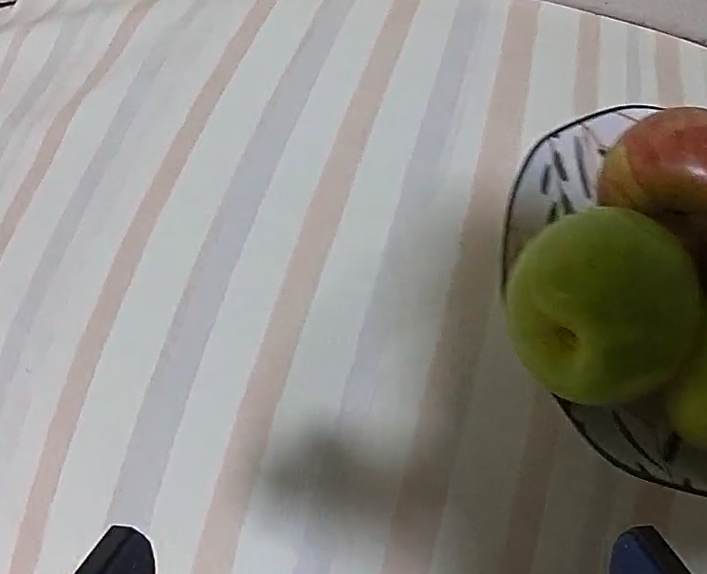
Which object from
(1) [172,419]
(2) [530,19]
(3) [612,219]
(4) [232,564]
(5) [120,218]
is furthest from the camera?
(2) [530,19]

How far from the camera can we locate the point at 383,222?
229 millimetres

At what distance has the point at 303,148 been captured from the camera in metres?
0.25

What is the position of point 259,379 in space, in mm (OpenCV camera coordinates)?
(-34, 33, 205)

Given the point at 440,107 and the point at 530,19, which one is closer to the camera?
the point at 440,107

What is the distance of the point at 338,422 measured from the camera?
0.20 meters

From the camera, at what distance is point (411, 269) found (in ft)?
0.72

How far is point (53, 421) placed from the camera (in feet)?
0.68

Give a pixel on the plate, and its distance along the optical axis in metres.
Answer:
(550,165), 0.207 metres

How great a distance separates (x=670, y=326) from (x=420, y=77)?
17.5 cm

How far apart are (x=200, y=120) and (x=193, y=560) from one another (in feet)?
0.64

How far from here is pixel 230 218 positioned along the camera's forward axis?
23.7 centimetres

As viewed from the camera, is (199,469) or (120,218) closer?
(199,469)

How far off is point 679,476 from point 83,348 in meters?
0.22

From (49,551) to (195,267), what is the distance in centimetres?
12.7

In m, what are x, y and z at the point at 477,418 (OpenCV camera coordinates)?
(0.042, 0.045, 0.192)

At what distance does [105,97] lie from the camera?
0.923 ft

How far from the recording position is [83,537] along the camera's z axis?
0.18 m
